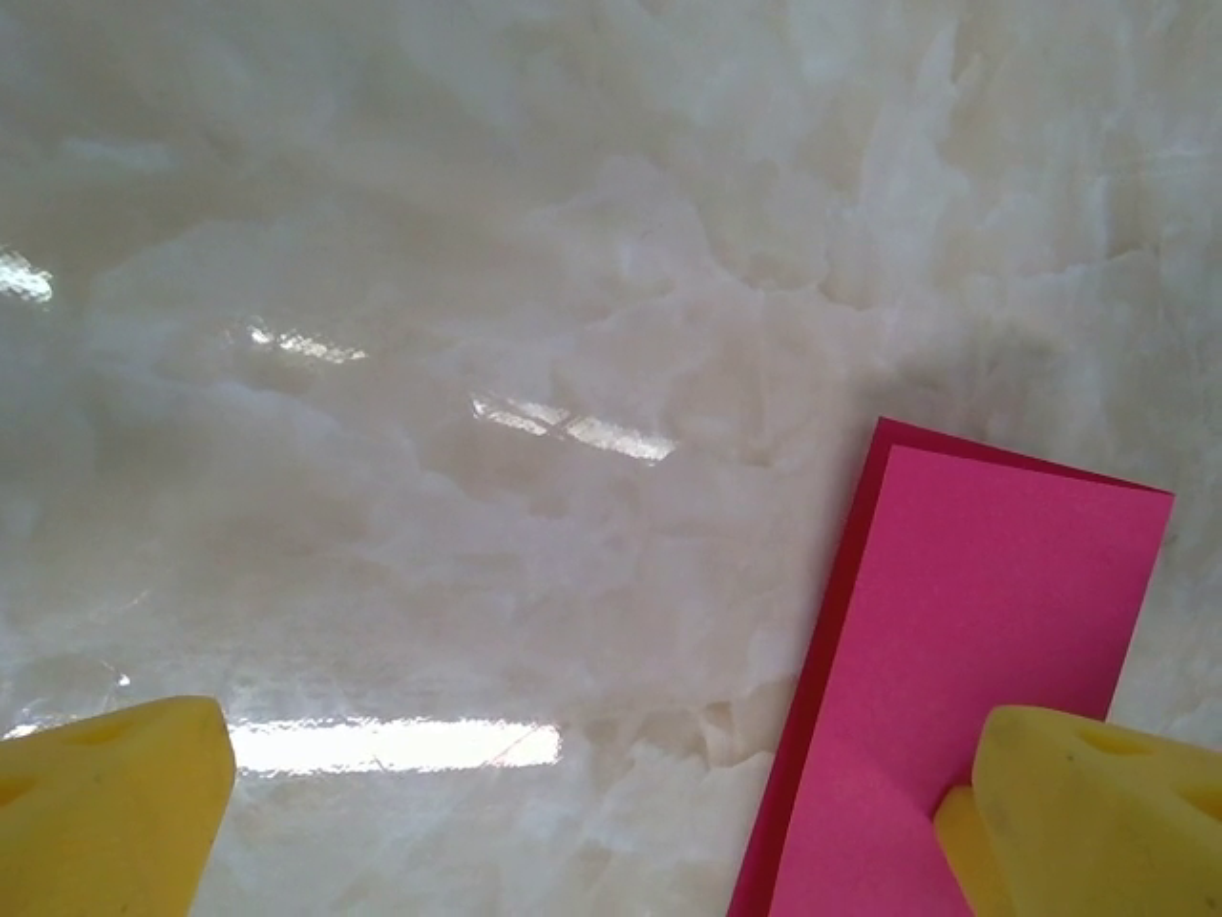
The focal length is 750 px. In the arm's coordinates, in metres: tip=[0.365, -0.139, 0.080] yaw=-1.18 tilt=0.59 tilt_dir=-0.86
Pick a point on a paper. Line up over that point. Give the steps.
Paper: pixel (990, 572)
Going straight down, the gripper lands at: (425, 561)
Offset right in the image: about 0.122 m
Offset up in the image: about -0.014 m
Image right, in the arm's axes = (cos(yaw), sin(yaw)) = (cos(-1.18), sin(-1.18)) = (0.381, -0.925)
Image up, in the arm's axes = (-sin(yaw), cos(yaw)) = (0.925, 0.381)
Move = offset right * image right + offset up * image up = 0.122 * (0.381, -0.925) + (-0.014) * (0.925, 0.381) = (0.034, -0.118) m
Goal = tip + move = (0.365, -0.139) + (0.034, -0.118) = (0.399, -0.257) m
Distance to move = sqrt(0.034^2 + (-0.118)^2) = 0.123 m
Lined up before the move (within 0.02 m)? 0.123 >= 0.02, so no
